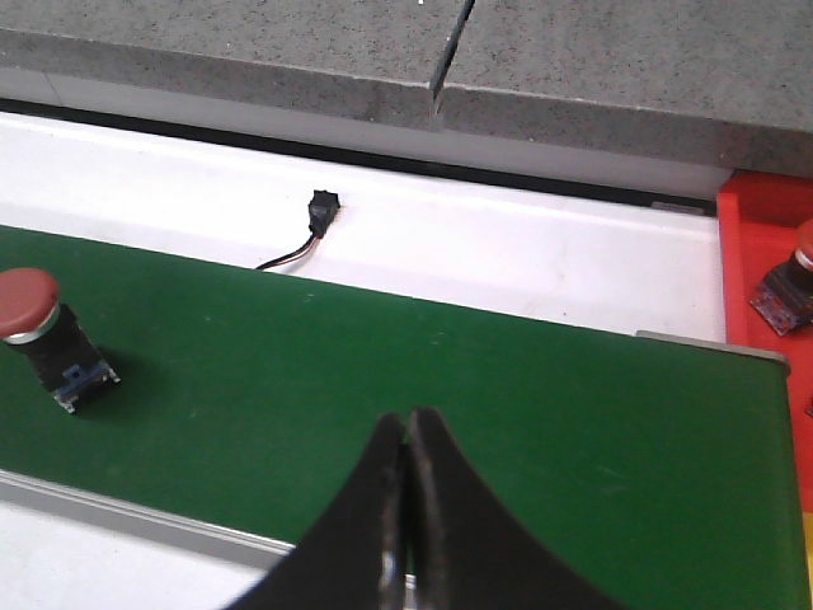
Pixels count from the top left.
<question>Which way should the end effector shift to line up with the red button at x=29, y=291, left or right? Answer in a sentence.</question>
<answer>To grasp the red button at x=29, y=291, the jaws have to slide left.</answer>
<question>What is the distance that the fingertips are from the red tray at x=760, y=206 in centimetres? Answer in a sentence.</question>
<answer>Right now, the red tray at x=760, y=206 is 43.6cm from the gripper tips.</answer>
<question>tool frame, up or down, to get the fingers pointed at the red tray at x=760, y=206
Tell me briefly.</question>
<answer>It's down in the gripper's frame.</answer>
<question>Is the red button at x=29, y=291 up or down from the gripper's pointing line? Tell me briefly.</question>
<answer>It's down.</answer>
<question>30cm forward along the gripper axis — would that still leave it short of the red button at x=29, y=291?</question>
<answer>No</answer>
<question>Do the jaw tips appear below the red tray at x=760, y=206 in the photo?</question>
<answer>Yes.</answer>
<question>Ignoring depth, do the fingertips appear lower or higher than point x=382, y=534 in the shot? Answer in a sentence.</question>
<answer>The fingertips are higher in the shot.</answer>
